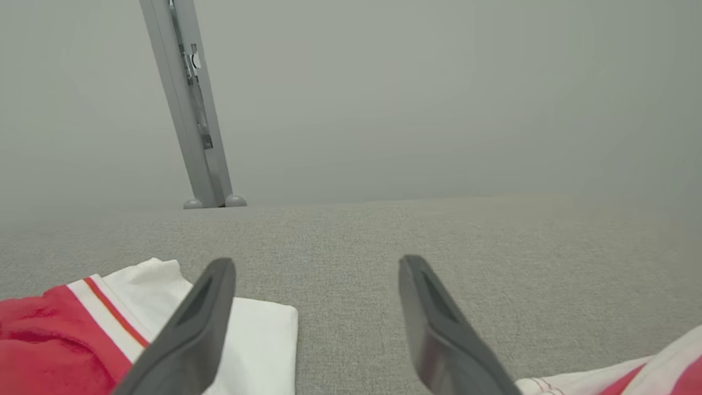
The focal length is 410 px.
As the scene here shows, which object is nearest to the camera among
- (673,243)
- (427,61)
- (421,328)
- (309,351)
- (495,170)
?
(421,328)

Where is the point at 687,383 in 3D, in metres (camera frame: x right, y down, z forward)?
(0.147, 0.081, 0.179)

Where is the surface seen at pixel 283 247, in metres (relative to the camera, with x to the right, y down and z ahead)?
(-0.061, 0.045, 0.359)

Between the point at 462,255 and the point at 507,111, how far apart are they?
416 millimetres

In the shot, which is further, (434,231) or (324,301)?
(434,231)

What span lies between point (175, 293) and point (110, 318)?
5.5cm

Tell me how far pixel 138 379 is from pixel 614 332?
0.30 meters

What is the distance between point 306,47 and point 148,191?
39.0cm

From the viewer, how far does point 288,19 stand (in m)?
0.61

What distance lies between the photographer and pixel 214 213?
0.43 m

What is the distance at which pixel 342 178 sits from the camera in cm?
73.8

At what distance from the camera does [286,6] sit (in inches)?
23.90

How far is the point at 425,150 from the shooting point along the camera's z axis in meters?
0.71

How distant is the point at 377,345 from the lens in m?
0.25

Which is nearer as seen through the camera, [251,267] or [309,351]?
[309,351]

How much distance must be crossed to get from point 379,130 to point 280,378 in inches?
20.71

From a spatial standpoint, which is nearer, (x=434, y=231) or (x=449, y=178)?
(x=434, y=231)

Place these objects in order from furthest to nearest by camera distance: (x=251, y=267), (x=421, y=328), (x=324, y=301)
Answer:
(x=251, y=267), (x=324, y=301), (x=421, y=328)

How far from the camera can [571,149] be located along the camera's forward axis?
717mm

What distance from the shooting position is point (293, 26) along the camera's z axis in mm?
620

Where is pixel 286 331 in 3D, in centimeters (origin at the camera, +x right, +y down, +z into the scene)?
(-4.0, 8.4, 24.6)

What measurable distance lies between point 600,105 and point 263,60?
20.96 inches

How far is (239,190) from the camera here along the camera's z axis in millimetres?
750
